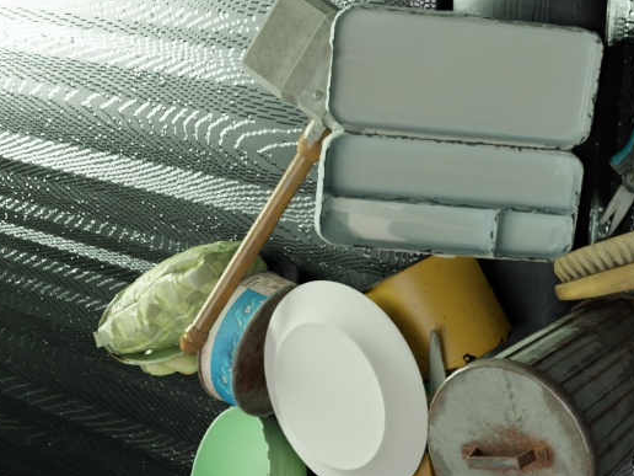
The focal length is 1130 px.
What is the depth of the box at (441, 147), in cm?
85.7
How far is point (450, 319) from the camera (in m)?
0.90
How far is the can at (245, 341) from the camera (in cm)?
104.8
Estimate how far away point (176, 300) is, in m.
1.05
